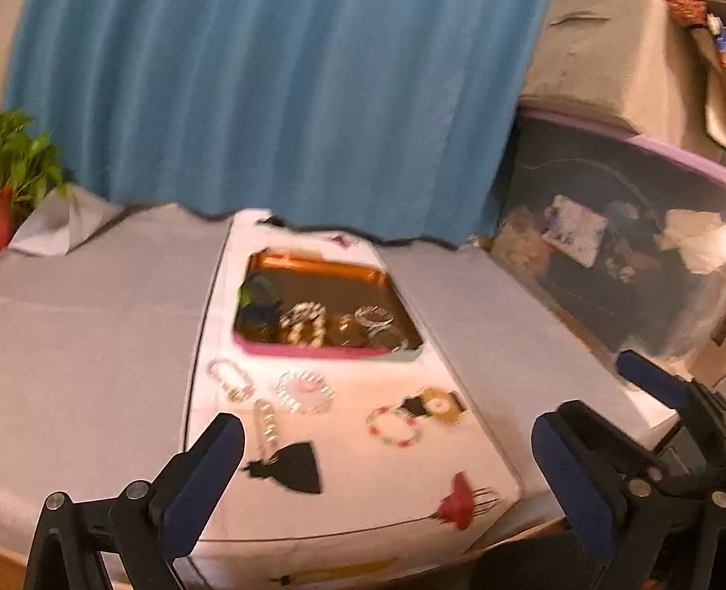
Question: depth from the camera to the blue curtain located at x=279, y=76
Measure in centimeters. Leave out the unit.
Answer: 60.9

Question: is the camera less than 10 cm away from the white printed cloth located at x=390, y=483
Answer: No

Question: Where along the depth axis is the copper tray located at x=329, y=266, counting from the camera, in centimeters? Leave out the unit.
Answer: 62.4

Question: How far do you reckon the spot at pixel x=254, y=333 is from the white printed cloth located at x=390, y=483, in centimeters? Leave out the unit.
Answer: 24.6

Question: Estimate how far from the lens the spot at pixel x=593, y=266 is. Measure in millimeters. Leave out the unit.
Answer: 576

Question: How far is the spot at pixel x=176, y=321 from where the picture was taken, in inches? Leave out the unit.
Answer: 15.8

